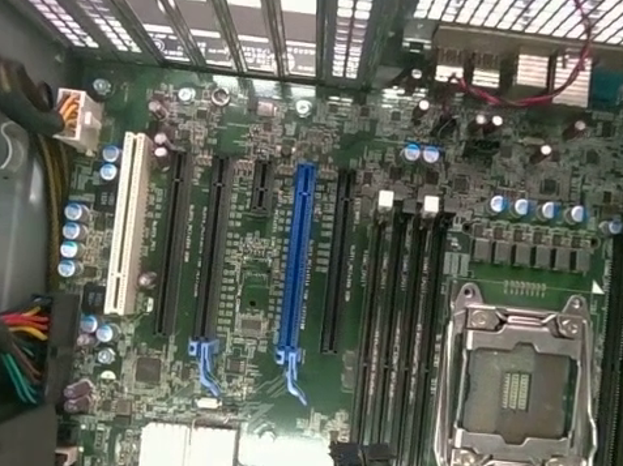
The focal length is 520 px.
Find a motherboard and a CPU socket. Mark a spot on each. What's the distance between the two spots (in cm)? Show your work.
Motherboard: pixel (308, 268), depth ≈ 25.5 cm
CPU socket: pixel (515, 372), depth ≈ 25.6 cm
Difference in the image plane ≈ 11.5 cm
Depth difference = 25.6 − 25.5 = 0.1 cm
Distance = √(difference in the image plane² + depth difference²) = √(11.5² + 0.1²) = 11.5 cm
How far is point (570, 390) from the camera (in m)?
0.26
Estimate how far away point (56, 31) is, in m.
0.23
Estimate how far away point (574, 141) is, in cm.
26.3
